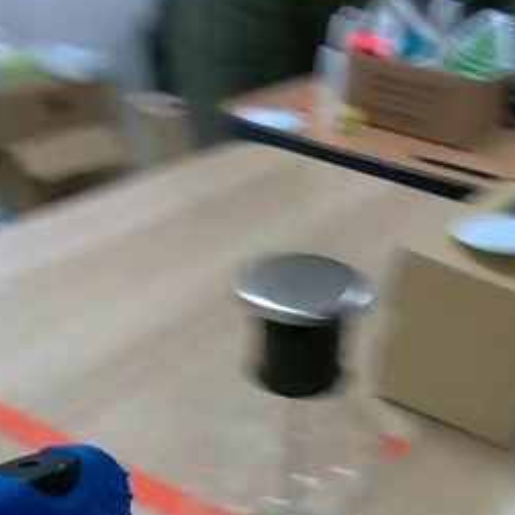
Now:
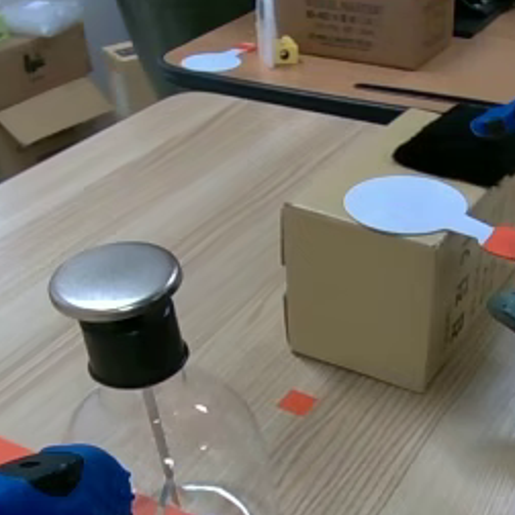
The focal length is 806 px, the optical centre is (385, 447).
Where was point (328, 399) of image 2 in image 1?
[417, 444]
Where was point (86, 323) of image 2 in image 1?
[271, 323]
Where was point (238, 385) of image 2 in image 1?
[326, 420]
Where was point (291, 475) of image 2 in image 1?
[388, 513]
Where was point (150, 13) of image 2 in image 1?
[201, 65]
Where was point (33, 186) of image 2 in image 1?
[104, 209]
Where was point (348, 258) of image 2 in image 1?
[460, 306]
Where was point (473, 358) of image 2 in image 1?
out of view
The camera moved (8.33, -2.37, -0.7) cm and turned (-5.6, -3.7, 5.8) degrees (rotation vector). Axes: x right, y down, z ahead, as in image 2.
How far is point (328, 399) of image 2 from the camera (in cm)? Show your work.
Same point in image 1: (417, 444)
Lens distortion: small
With the camera's turn undone = (417, 444) rotated by (5.6, 3.7, -5.8) degrees = (465, 359)
Disparity in x = 465 - 328 = 137 px
Pixels from centre = 465 - 385 = 80 px
Depth = (focal length * move right - pixels from centre * move ahead) / disparity = (806 * 8.33 - 80 * (-0.7)) / 137 = (6713.98 - (-56)) / 137 = 6769.98 / 137 = 49.4 cm
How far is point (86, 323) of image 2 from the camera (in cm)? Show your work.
Same point in image 1: (271, 323)
Lens distortion: small
With the camera's turn undone = (271, 323) rotated by (5.6, 3.7, -5.8) degrees = (306, 252)
Disparity in x = 306 - 86 = 220 px
Pixels from centre = 306 - 385 = -79 px
Depth = (focal length * move right - pixels from centre * move ahead) / disparity = (806 * 8.33 - (-79) * (-0.7)) / 220 = (6713.98 - 55.3) / 220 = 6658.68 / 220 = 30.3 cm
